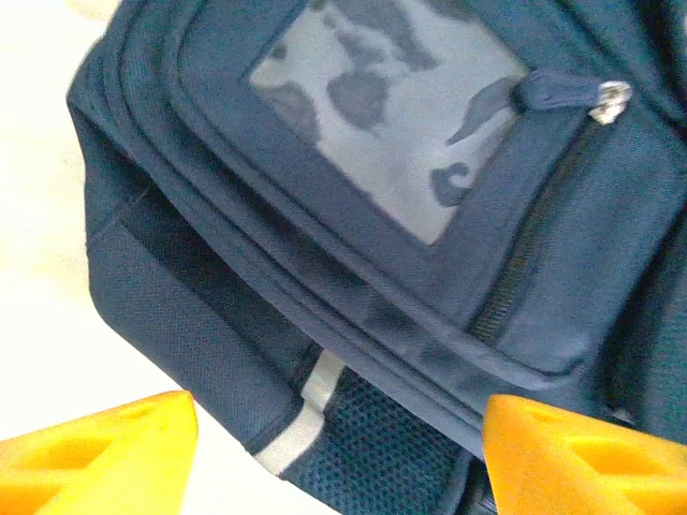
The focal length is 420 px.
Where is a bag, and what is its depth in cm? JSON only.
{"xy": [380, 182], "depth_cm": 14.1}
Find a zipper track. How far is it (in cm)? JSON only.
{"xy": [497, 310], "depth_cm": 13.8}
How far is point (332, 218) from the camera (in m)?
0.133
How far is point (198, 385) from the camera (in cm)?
14.6
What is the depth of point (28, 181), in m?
0.167
